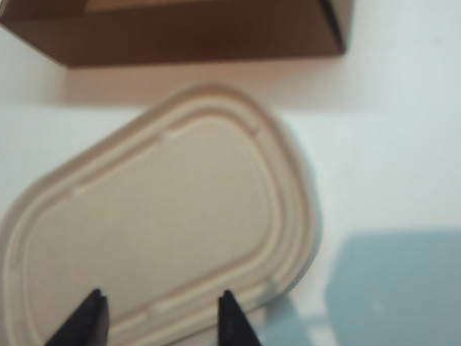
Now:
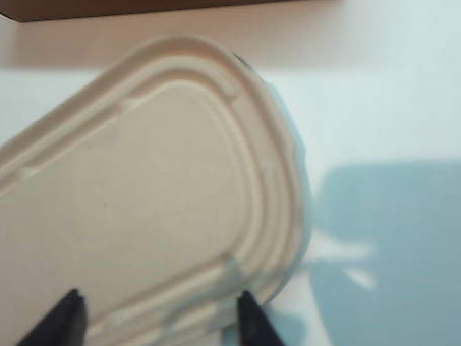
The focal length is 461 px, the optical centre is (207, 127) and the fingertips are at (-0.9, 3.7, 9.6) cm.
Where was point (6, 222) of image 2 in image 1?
[58, 231]
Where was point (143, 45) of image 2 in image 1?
[181, 88]
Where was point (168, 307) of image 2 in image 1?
[204, 297]
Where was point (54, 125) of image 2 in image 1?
[102, 152]
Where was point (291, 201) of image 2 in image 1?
[305, 213]
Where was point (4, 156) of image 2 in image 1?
[56, 177]
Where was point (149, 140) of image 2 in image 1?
[185, 165]
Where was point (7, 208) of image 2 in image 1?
[59, 220]
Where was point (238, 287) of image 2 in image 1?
[261, 280]
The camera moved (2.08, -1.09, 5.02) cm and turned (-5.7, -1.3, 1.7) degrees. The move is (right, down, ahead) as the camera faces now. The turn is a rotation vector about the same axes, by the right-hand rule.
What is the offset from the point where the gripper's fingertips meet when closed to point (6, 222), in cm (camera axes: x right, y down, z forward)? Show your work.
Match in image 1: (58, 231)
Lens distortion: small
Corrected for the turn = (58, 231) rotated by (5.7, 1.3, -1.7) degrees = (74, 187)
Parallax in x = 74 - 6 = 68 px
Pixels from centre = 74 - 207 = -133 px
Depth = (focal length × move right - pixels from centre × move ahead) / parallax = (461 × 2.08 - (-133) × 5.02) / 68 = (958.88 - (-667.66)) / 68 = 1626.54 / 68 = 23.9 cm
Right of the camera = (x - centre x) × depth / focal length = (6 - 207) × 23.9 / 461 = -10.4 cm
Down from the camera = (y - centre y) × depth / focal length = (222 - 127) × 23.9 / 461 = 4.9 cm
From the fingertips = (right, down, depth) - fingertips = (-10.4, 4.9, 23.9) - (-0.9, 3.7, 9.6) = (-9.5, 1.2, 14.3) cm
Between the fingers? no
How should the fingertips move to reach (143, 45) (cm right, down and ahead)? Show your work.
Match in image 1: (181, 88)
Lens distortion: small
Corrected for the turn = (181, 88) rotated by (5.7, 1.3, -1.7) degrees = (189, 42)
Parallax in x = 189 - 143 = 46 px
Pixels from centre = 189 - 207 = -18 px
Depth = (focal length × move right - pixels from centre × move ahead) / parallax = (461 × 2.08 - (-18) × 5.02) / 46 = (958.88 - (-90.36)) / 46 = 1049.24 / 46 = 22.8 cm
Right of the camera = (x - centre x) × depth / focal length = (143 - 207) × 22.8 / 461 = -3.2 cm
Down from the camera = (y - centre y) × depth / focal length = (45 - 127) × 22.8 / 461 = -4.1 cm
From the fingertips = (right, down, depth) - fingertips = (-3.2, -4.1, 22.8) - (-0.9, 3.7, 9.6) = (-2.3, -7.8, 13.2) cm
Between the fingers? no
